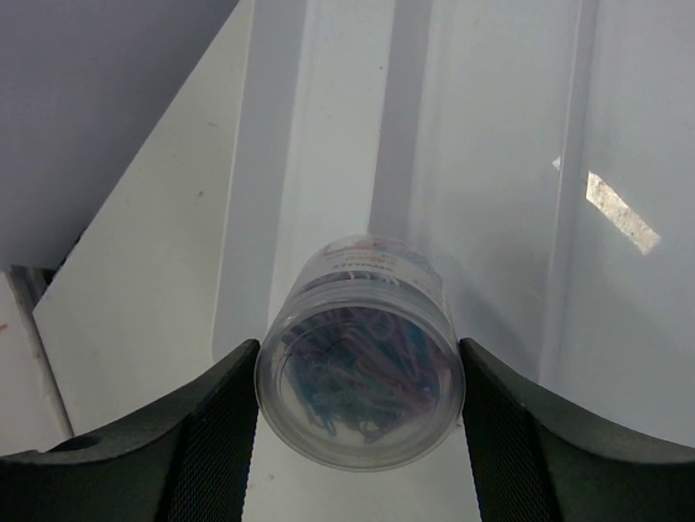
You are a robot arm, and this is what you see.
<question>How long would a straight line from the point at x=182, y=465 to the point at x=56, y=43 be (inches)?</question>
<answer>~14.3 inches.</answer>
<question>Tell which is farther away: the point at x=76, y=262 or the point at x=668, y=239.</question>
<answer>The point at x=76, y=262.</answer>
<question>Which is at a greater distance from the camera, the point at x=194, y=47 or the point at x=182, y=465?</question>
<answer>The point at x=194, y=47.</answer>
